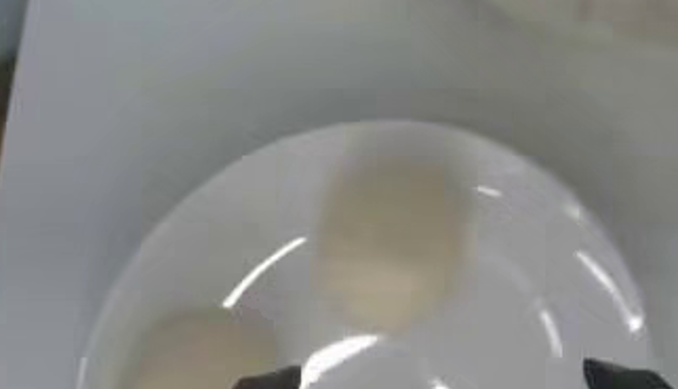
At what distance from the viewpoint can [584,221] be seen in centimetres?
37.2

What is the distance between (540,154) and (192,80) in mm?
194

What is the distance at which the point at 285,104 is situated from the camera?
1.220 ft

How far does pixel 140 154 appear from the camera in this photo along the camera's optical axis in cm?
36.3

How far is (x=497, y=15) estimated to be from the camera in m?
0.39

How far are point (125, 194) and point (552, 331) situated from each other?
242 mm

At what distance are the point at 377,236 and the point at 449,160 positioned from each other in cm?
5.5

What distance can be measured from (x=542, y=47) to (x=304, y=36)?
0.14m

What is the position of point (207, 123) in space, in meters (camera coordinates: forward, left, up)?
(0.367, 0.066, 0.036)

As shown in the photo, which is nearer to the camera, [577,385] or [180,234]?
[180,234]

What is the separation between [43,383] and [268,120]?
173 millimetres

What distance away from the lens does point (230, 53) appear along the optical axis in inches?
14.50

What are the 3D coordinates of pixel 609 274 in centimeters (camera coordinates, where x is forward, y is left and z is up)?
(37.5, -15.2, -4.5)

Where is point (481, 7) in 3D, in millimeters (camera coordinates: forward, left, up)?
(385, -80, 104)

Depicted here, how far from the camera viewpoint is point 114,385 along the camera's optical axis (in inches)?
13.49

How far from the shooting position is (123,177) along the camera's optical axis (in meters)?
0.36

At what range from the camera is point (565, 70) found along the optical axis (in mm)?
392

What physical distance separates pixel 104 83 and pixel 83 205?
0.06 metres

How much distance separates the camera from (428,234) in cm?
37.2

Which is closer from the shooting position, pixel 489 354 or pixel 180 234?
pixel 180 234

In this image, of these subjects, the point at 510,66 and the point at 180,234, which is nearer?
the point at 180,234
